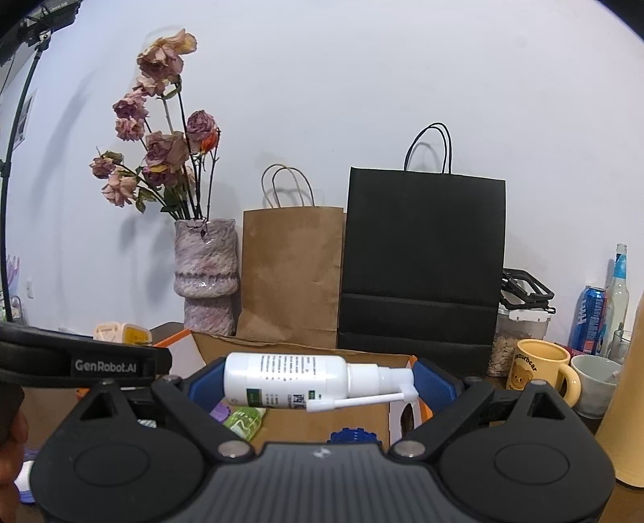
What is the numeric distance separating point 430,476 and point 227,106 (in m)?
0.740

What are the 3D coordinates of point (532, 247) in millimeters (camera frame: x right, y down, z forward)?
(410, -85, 479)

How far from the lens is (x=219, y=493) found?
0.041m

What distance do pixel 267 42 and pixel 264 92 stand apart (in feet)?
0.512

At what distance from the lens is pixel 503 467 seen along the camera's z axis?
1.73 inches

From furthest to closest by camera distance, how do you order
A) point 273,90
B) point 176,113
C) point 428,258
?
point 176,113, point 273,90, point 428,258

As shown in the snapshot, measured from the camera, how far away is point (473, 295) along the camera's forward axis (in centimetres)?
41.6

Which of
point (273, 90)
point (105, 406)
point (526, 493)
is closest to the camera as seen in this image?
point (526, 493)

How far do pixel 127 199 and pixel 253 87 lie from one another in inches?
14.48

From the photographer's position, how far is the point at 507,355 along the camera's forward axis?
0.425m

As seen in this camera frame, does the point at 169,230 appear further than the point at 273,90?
Yes

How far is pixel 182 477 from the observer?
0.143 ft

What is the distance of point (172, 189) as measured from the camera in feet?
1.526

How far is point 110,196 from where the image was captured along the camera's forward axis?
0.423 m

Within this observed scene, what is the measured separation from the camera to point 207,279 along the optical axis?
521 millimetres

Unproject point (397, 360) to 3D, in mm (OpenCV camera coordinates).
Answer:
(95, 90, 371)

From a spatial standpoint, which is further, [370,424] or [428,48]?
[428,48]

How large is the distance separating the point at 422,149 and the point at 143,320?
0.812 m

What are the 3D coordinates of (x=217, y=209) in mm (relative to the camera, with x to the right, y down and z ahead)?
(-234, -181, 618)

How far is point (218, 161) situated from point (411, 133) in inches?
16.33

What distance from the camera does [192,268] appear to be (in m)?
0.509

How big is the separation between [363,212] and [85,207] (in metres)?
0.924

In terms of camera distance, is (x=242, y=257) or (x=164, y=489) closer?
(x=164, y=489)
